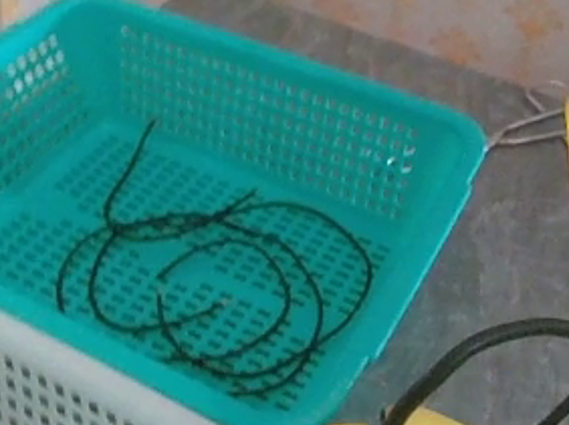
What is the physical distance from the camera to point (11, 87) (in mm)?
593

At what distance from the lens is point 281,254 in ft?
1.872

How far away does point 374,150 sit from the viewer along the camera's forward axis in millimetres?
557

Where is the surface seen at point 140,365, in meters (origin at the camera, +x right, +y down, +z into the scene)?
(-0.067, 0.072, 0.393)

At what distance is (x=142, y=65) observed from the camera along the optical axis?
0.628 meters

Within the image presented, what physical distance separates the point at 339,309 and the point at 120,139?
0.792ft

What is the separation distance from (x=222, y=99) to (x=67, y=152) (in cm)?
13.5

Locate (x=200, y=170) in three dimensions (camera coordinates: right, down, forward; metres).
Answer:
(-0.064, -0.034, 0.632)

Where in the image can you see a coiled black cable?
(216,272)

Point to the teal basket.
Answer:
[418,206]

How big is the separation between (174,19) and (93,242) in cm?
17.5

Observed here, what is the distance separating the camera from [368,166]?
22.28 inches

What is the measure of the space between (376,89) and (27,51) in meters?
0.258

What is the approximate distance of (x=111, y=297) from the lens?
551 millimetres

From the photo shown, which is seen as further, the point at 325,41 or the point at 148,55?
the point at 325,41

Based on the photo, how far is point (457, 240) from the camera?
1.913 ft

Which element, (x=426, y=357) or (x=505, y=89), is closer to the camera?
(x=426, y=357)

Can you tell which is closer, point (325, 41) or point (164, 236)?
point (164, 236)

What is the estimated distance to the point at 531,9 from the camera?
0.723 meters
